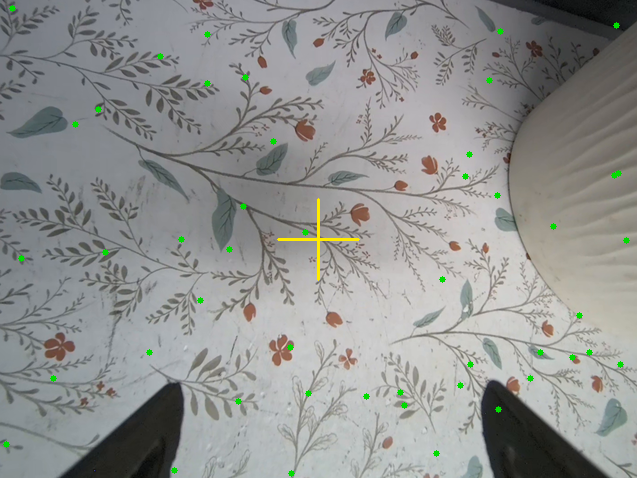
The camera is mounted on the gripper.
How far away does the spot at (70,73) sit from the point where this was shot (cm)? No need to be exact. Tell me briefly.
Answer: Depth: 21 centimeters.
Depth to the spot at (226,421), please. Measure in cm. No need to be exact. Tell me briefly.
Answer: Somewhere near 19 centimeters.
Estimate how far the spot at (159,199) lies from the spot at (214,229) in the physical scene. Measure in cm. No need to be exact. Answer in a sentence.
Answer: They're about 4 centimeters apart.
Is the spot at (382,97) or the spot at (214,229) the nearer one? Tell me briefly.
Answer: The spot at (214,229), by the look of it.
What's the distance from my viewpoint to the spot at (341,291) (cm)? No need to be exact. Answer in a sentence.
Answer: I'd say 22 centimeters.
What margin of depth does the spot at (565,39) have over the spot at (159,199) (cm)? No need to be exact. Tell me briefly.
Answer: by 9 centimeters
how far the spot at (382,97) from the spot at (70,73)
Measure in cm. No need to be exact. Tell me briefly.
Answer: Best guess: 23 centimeters.
